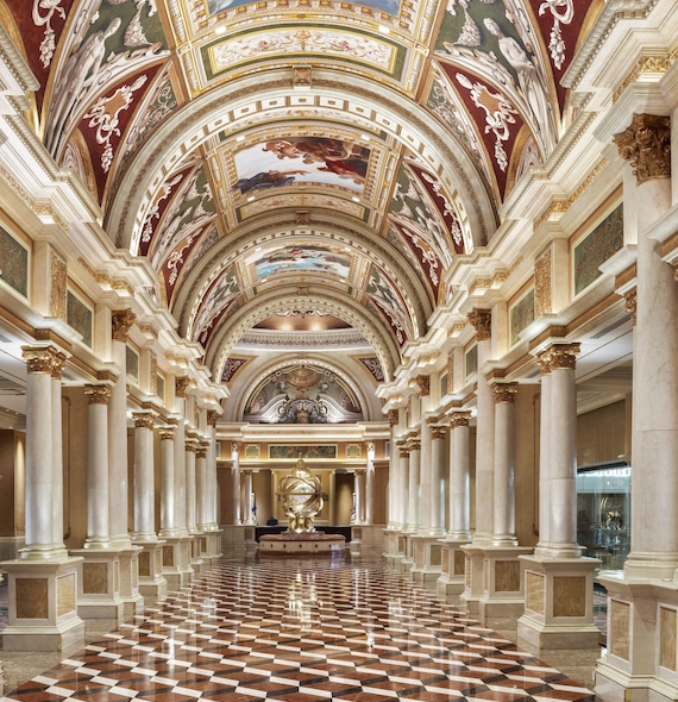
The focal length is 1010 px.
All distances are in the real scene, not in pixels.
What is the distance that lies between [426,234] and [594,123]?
1322 centimetres

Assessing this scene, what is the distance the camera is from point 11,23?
11330 mm

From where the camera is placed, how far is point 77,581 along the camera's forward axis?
1459 centimetres

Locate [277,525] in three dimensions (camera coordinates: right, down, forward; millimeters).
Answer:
(-2963, 8304, 49041)

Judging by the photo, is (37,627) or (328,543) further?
(328,543)

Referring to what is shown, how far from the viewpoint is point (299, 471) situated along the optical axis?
42.7m

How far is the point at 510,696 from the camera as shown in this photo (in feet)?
32.4

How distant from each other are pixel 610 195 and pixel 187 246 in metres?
16.2

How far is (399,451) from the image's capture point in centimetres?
3466

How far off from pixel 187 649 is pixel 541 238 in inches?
284

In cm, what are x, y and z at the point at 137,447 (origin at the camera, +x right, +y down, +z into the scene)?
(-416, 199, 2087)

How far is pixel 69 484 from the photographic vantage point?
16.6 m

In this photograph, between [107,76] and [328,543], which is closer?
[107,76]

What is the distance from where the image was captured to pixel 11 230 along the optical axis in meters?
12.1

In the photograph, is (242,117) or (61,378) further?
(242,117)

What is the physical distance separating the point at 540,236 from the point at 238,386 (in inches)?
1424

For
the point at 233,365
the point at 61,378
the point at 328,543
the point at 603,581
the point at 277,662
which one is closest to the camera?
the point at 603,581

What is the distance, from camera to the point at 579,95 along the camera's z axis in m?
11.0

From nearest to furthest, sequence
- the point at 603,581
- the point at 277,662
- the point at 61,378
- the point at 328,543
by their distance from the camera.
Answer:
the point at 603,581 → the point at 277,662 → the point at 61,378 → the point at 328,543

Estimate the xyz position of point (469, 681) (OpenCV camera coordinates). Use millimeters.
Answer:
(1333, 3393, 10754)

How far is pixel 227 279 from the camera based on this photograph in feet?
107

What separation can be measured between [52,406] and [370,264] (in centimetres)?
1926

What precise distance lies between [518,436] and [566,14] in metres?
7.48
